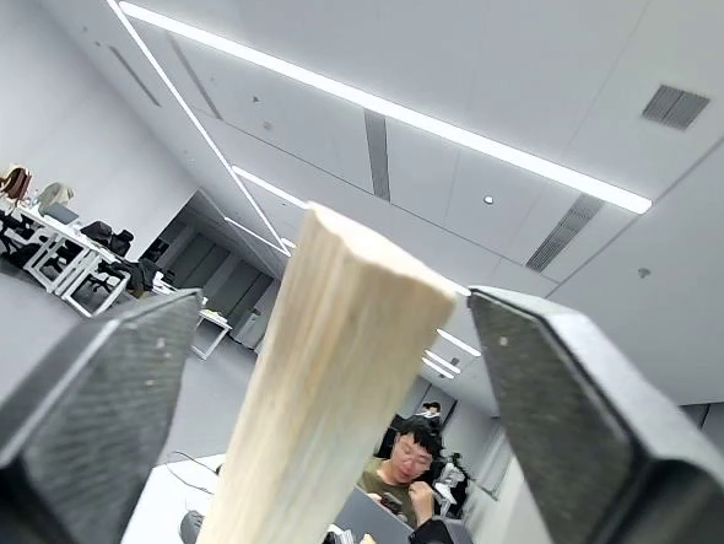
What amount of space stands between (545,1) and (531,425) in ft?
6.502

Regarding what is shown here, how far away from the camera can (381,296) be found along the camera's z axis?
8.6 cm

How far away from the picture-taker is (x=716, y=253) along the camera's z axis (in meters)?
1.986

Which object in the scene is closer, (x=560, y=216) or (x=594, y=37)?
(x=594, y=37)

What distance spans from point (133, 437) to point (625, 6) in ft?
6.561

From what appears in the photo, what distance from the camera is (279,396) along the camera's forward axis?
0.105 meters

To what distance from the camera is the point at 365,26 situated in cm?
207.7

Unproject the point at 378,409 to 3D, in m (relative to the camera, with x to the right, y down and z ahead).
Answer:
(0.005, 0.038, 0.102)

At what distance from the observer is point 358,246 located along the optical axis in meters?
0.090

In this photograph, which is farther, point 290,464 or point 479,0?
point 479,0

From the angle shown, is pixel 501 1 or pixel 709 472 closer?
pixel 709 472

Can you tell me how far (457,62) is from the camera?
1954 mm

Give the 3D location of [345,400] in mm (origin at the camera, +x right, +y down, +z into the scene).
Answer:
(-4, 33, 94)

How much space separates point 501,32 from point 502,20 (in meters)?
0.053

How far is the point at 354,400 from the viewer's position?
9.5 centimetres

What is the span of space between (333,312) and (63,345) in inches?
2.08

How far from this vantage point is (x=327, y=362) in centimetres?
9.0

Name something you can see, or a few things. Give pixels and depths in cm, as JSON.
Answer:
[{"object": "wooden leg", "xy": [328, 400], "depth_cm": 9.3}]
